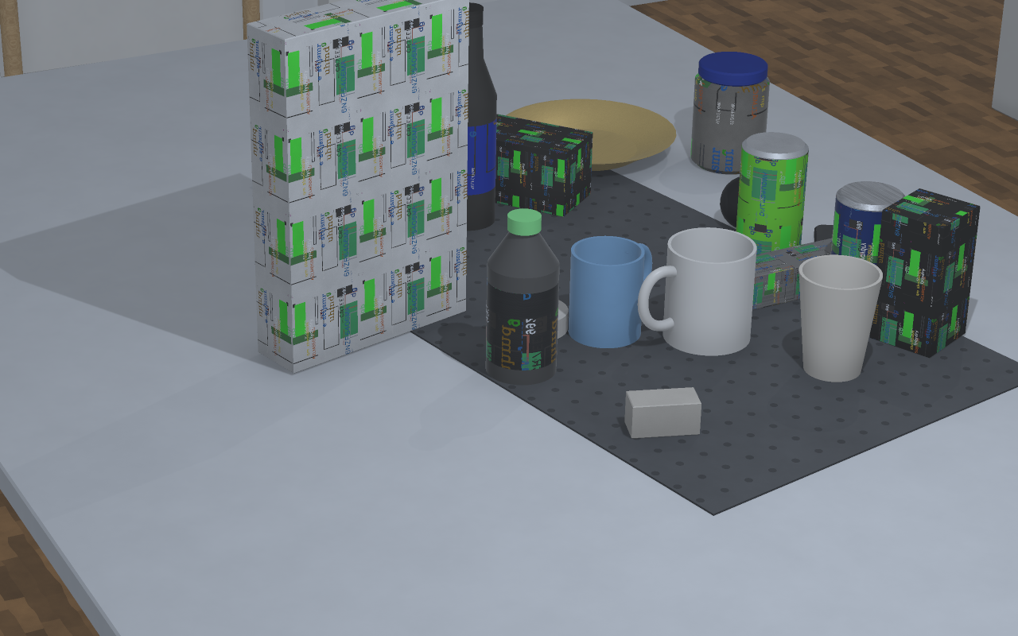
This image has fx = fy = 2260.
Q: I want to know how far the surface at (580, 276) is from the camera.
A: 6.8 feet.
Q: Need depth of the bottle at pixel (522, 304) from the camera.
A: 6.5 feet.
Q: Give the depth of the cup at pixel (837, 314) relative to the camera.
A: 6.6 feet.
